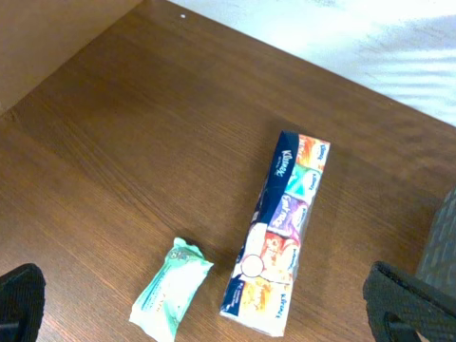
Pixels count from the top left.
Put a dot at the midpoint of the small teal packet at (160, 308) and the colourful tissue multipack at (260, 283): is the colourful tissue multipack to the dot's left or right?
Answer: right
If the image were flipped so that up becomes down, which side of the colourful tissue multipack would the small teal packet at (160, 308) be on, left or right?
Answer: left
